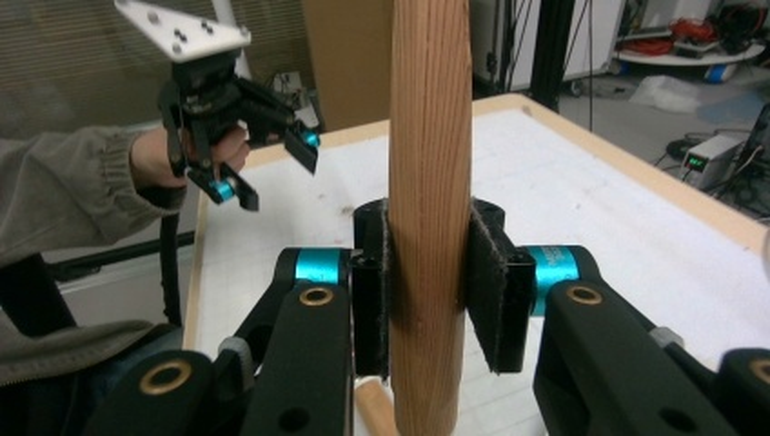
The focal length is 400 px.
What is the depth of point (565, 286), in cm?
7.0
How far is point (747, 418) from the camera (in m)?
0.05
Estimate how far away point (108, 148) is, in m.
0.37
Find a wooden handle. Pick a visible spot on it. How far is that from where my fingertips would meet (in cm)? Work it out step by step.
Where the fingertips would meet: pixel (416, 240), depth ≈ 11.2 cm
Wooden handle: pixel (429, 204), depth ≈ 8.3 cm
Ahead = object depth − fingertip depth = 8.3 − 11.2 = -2.9 cm
Right of the fingertips ≈ 0.0 cm
Down from the fingertips ≈ -0.9 cm
Distance = √(ahead² + right² + down²) = √((-2.9)² + 0.0² + (-0.9)²) = 3.0 cm
